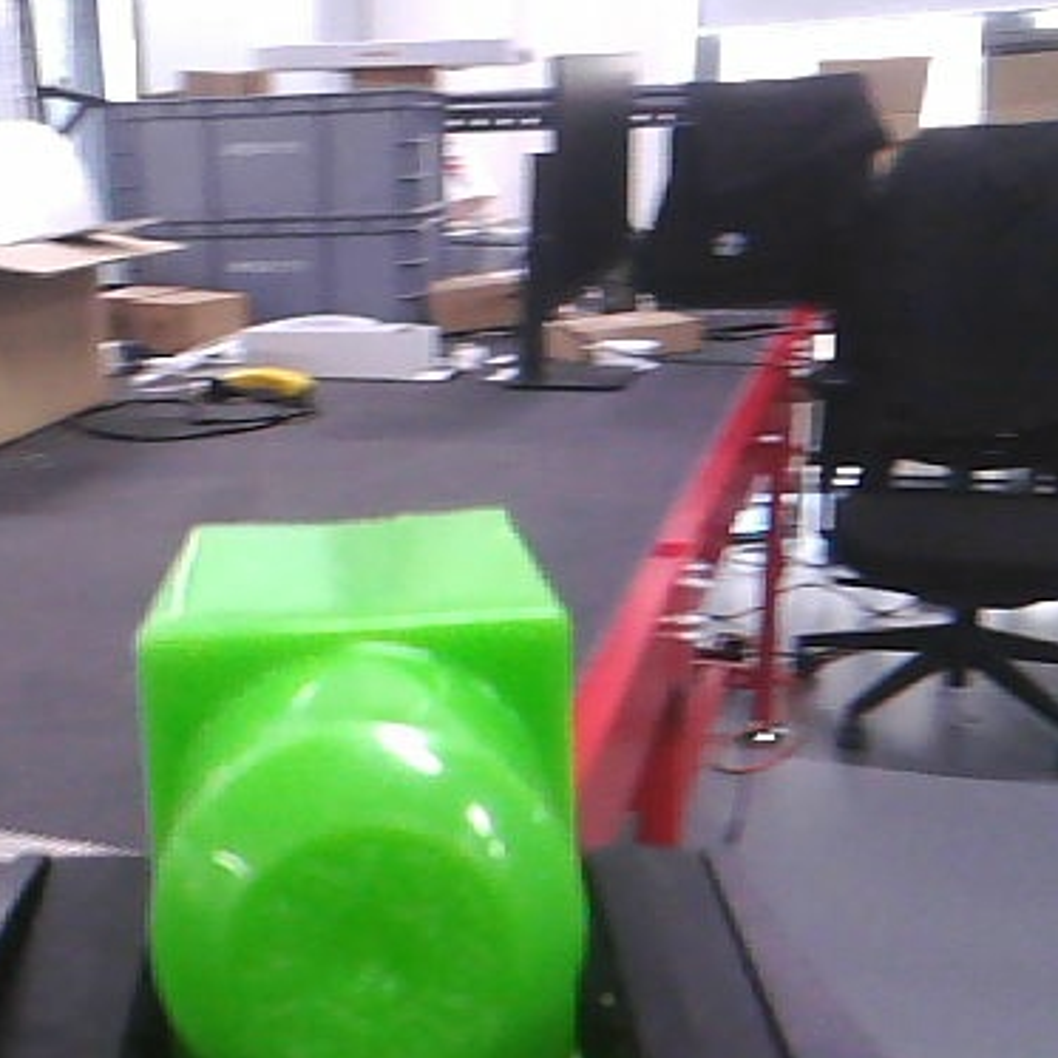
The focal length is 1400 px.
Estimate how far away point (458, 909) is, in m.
0.091
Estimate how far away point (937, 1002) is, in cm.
186.5
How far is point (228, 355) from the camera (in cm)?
235.3
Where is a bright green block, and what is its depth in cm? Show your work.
Pixel: (367, 917)
Edge pixels: (155, 917), (582, 896)
Size in pixels = sqrt((582 - 155)^2 + (917 - 896)^2) = 428 px
Physical size ≈ 2.9 cm
Depth = focal length * physical size / size in pixels = 1400 * 2.9 / 428 = 9.5 cm
